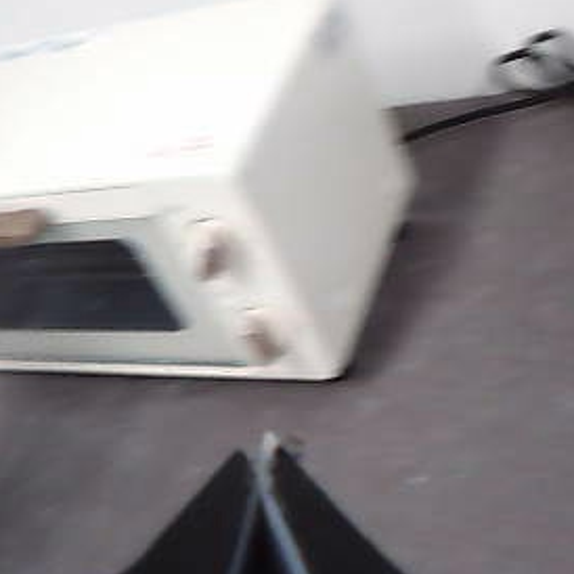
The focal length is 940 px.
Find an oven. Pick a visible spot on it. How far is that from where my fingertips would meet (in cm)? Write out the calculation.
Where the fingertips would meet: at (262, 472), depth ≈ 13.4 cm
Oven: at (130, 189), depth ≈ 53.9 cm
Ahead = object depth - fingertip depth = 53.9 - 13.4 = 40.5 cm
Right of the fingertips ≈ -7.6 cm
Down from the fingertips ≈ -8.3 cm
Total distance = √(ahead² + right² + down²) = √(40.5² + (-7.6)² + (-8.3)²) = 42.0 cm
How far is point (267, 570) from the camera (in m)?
0.111
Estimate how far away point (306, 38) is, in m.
0.592
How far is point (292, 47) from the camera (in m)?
0.583
